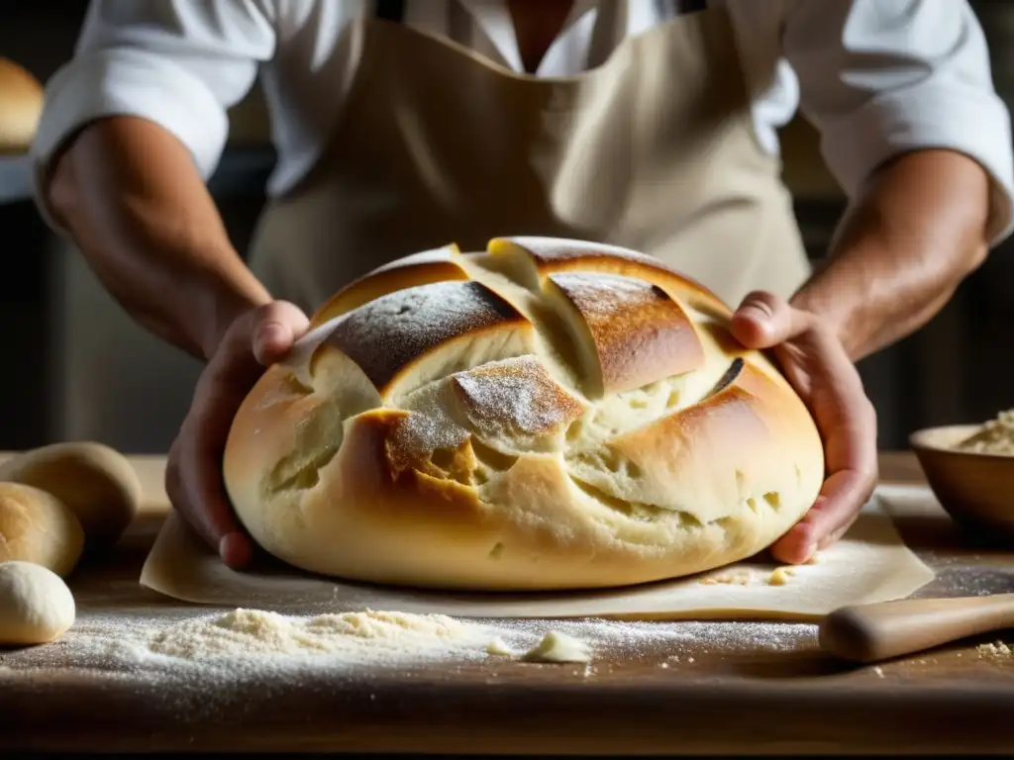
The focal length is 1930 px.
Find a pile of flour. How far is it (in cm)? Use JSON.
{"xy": [315, 636], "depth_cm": 101.5}
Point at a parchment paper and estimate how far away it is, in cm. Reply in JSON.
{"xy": [682, 598], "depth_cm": 110.7}
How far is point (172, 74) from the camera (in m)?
1.540
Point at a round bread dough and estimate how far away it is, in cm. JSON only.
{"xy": [519, 427], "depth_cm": 110.5}
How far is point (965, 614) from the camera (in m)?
1.008
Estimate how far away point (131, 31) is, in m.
1.544
